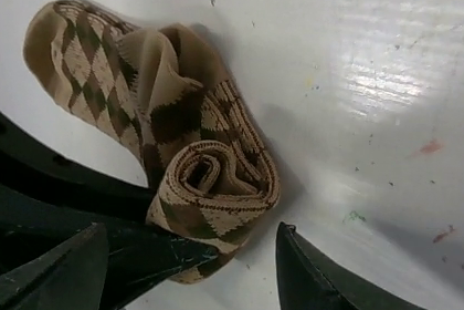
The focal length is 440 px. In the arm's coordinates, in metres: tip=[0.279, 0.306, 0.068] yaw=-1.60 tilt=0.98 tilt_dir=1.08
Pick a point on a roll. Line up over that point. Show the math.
Roll: pixel (214, 178)
Going straight down, the gripper lands at: (261, 205)
Error right in the image ≈ -0.014 m
Error up in the image ≈ 0.010 m
Image right, in the arm's axes = (cos(yaw), sin(yaw)) = (cos(-1.60), sin(-1.60)) = (-0.029, -1.000)
Image up, in the arm's axes = (-sin(yaw), cos(yaw)) = (1.000, -0.029)
Move = error right · image right + error up · image up = -0.014 · (-0.029, -1.000) + 0.010 · (1.000, -0.029) = (0.010, 0.014) m
Target = tip + move = (0.279, 0.306) + (0.010, 0.014) = (0.289, 0.320) m
Distance to move = √(0.010² + 0.014²) = 0.017 m
Already lined up (within 0.02 m)? 0.017 < 0.02, so yes
